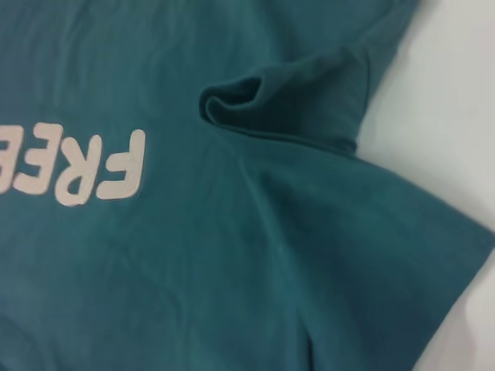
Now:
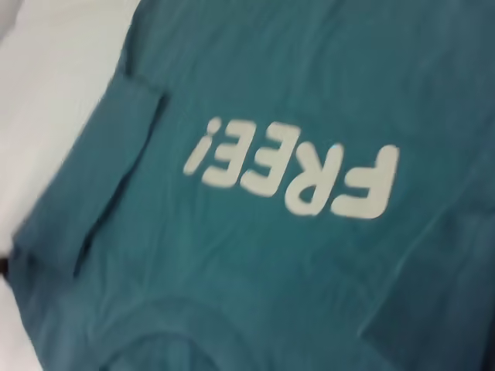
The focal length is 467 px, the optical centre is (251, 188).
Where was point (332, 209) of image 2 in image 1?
[97, 195]
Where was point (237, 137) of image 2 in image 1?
[6, 143]
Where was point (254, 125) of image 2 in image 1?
[21, 129]
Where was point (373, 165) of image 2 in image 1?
[127, 149]
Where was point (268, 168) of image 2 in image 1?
[38, 167]
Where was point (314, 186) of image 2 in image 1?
[80, 177]
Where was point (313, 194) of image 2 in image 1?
[80, 184]
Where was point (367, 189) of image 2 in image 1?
[124, 171]
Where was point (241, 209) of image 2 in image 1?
[17, 212]
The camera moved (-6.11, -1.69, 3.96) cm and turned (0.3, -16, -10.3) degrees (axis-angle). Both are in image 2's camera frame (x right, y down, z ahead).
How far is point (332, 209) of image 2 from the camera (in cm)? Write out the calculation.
In image 1: (97, 195)
Lens distortion: small
Corrected for the turn = (97, 195) rotated by (-0.3, 16, 10.3) degrees = (233, 182)
Parallax in x = 233 − 332 = -99 px
Pixels from centre = 233 − 251 = -18 px
Depth = (focal length × move right − pixels from centre × move ahead) / parallax = (467 × (-6.11) − (-18) × 3.96) / (-99) = (-2853.37 − (-71.28)) / (-99) = -2782.09 / (-99) = 28.1 cm
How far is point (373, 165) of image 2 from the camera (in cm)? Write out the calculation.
In image 1: (127, 149)
Lens distortion: small
Corrected for the turn = (127, 149) rotated by (-0.3, 16, 10.3) degrees = (268, 143)
Parallax in x = 268 − 373 = -105 px
Pixels from centre = 268 − 251 = 17 px
Depth = (focal length × move right − pixels from centre × move ahead) / parallax = (467 × (-6.11) − 17 × 3.96) / (-105) = (-2853.37 − 67.32) / (-105) = -2920.69 / (-105) = 27.8 cm
